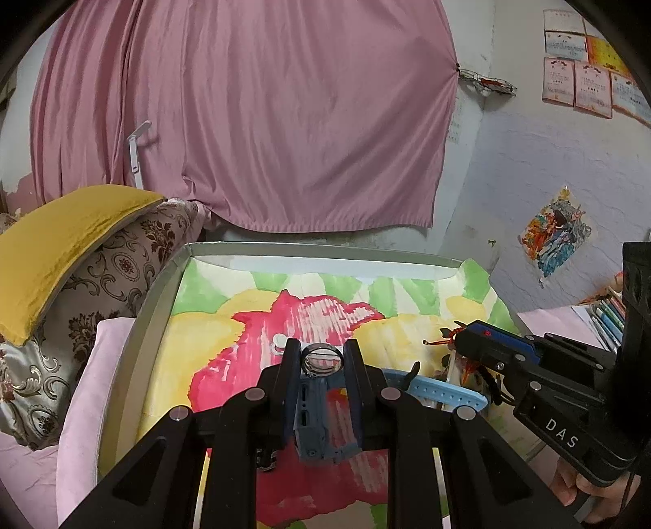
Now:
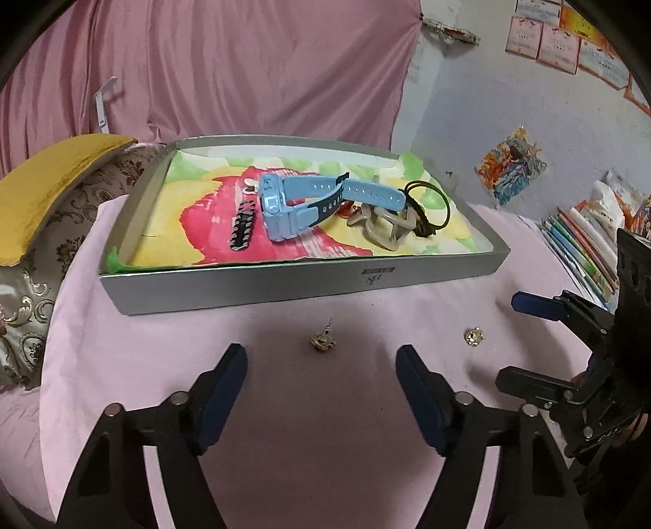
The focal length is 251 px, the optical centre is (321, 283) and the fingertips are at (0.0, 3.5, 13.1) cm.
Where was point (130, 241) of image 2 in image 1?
[128, 423]
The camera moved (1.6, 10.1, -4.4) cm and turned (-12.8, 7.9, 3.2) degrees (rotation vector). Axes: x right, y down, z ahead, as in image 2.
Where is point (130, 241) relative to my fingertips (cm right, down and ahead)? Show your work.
Same point in image 1: (128, 423)
Lens distortion: too large to triangulate
Depth by eye ~ 13.6 cm
Right of the camera ~ -13.4 cm
Down from the camera ~ -3.0 cm
From the fingertips = (right, down, depth) - fingertips = (-13.4, -3.0, 13.6) - (0.0, 3.5, 13.1) = (-13.4, -6.5, 0.5) cm
Between the fingers? no
